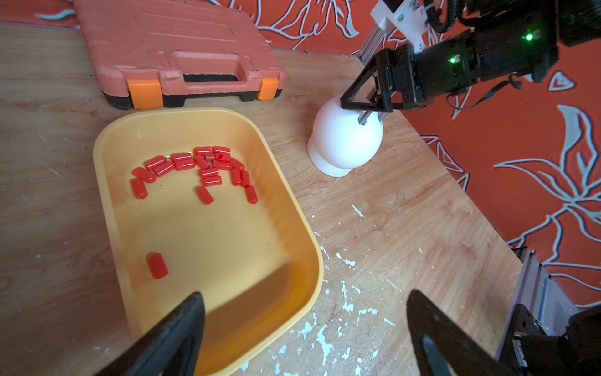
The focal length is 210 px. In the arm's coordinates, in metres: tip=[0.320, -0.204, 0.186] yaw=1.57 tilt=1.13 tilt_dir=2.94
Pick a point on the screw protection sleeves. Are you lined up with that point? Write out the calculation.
Screw protection sleeves: at (210, 172)
Going straight down, the gripper lands at: (240, 324)
Error right in the picture ≈ -0.070 m
Error up in the picture ≈ 0.160 m
Picture right, in the arm's axes = (cos(yaw), sin(yaw)) = (cos(1.57), sin(1.57)) = (0.001, 1.000)
Picture up, in the arm's axes = (-sin(yaw), cos(yaw)) = (-1.000, 0.001)
Move = error right · picture right + error up · picture up = -0.070 · (0.001, 1.000) + 0.160 · (-1.000, 0.001) = (-0.160, -0.070) m
New position = tip + move = (0.320, -0.204) + (-0.160, -0.070) = (0.160, -0.274) m
Length of the move = √((-0.160)² + (-0.070)²) = 0.175 m
Lined up (within 0.02 m)? 0.175 ≥ 0.02, so no
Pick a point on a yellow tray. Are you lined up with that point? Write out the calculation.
Yellow tray: at (98, 149)
Going straight down, the gripper lands at: (240, 324)
Error right in the picture ≈ -0.160 m
Error up in the picture ≈ 0.120 m
Picture right, in the arm's axes = (cos(yaw), sin(yaw)) = (cos(1.57), sin(1.57)) = (0.001, 1.000)
Picture up, in the arm's axes = (-sin(yaw), cos(yaw)) = (-1.000, 0.001)
Move = error right · picture right + error up · picture up = -0.160 · (0.001, 1.000) + 0.120 · (-1.000, 0.001) = (-0.120, -0.160) m
New position = tip + move = (0.320, -0.204) + (-0.120, -0.160) = (0.200, -0.364) m
Length of the move = √((-0.120)² + (-0.160)²) = 0.200 m
Lined up (within 0.02 m)? 0.200 ≥ 0.02, so no
